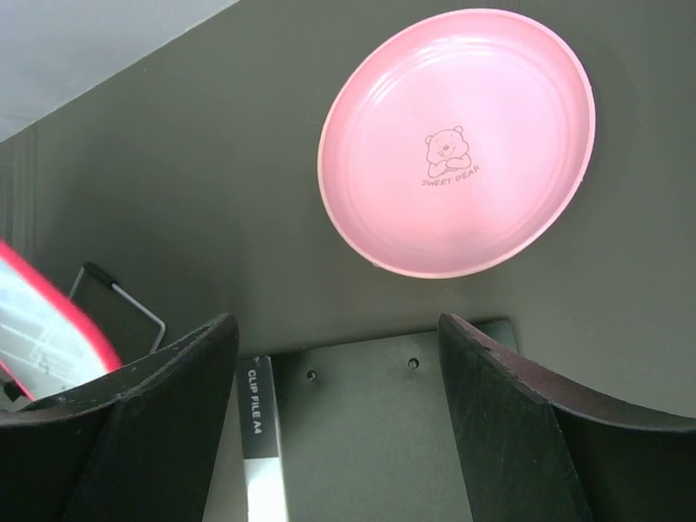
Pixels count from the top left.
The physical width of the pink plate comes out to 19.6 centimetres.
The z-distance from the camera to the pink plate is 31.9 centimetres.
